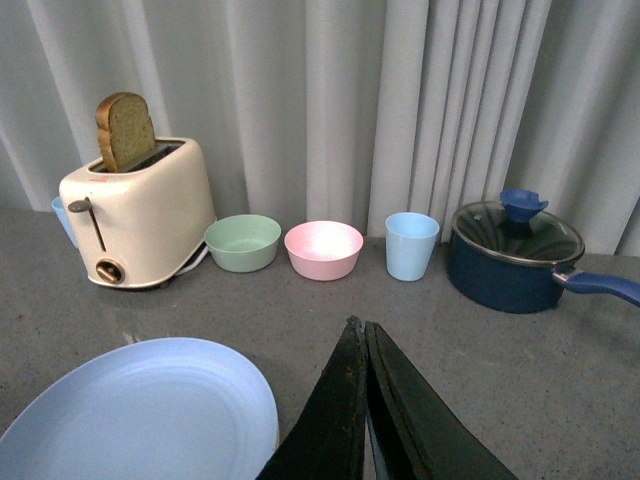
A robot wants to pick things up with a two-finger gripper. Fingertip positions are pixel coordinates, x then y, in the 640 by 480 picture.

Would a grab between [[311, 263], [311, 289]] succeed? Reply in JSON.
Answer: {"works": true}

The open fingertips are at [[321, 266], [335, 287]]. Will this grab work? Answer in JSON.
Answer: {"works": true}

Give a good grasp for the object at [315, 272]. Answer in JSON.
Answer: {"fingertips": [[284, 264], [338, 282]]}

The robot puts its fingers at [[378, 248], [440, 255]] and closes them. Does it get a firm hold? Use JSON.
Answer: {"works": true}

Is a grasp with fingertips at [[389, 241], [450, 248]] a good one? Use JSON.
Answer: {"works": false, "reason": "blocked"}

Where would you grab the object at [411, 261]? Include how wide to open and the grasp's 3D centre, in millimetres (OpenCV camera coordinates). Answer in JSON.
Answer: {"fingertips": [[379, 249], [439, 256]], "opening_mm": 81, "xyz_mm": [122, 11, 550]}

